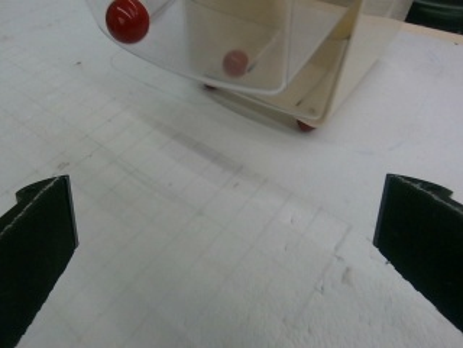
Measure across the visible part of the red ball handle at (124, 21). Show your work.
Physical size: about 1.7 cm
Edge pixels: (106, 21), (149, 21)
Size in the image = 149 - 106 = 43 px
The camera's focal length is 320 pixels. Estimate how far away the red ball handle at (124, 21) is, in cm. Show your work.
Distance = focal length * physical size / size in the image = 320 * 1.7 / 43 = 12.7 cm
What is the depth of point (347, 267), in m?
0.168
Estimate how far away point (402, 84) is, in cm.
27.2
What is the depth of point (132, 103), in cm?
27.4
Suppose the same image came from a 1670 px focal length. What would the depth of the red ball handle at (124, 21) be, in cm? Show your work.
Distance = focal length * physical size / size in the image = 1670 * 1.7 / 43 = 66.0 cm
